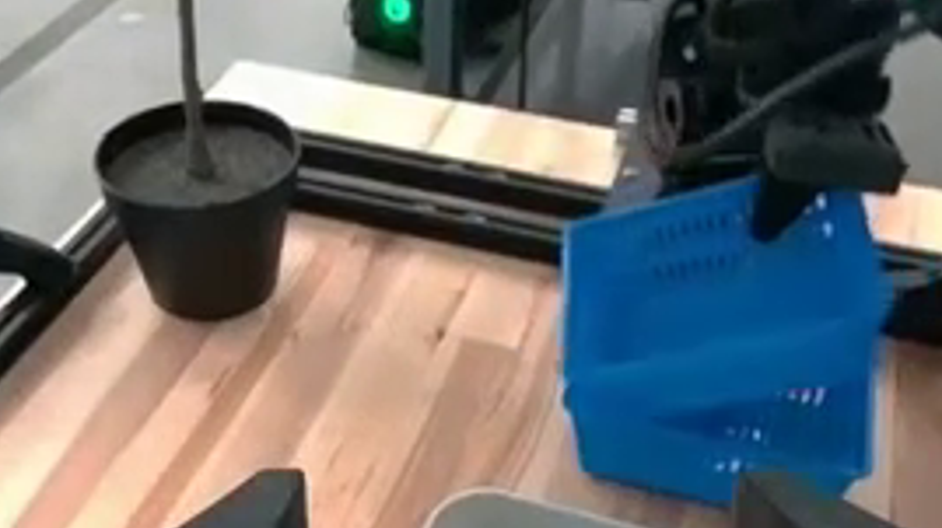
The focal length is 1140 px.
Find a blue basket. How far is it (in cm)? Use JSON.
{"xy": [709, 305], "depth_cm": 58.5}
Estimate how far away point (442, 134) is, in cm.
87.3
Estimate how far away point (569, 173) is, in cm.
82.6
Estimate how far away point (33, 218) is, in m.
2.28
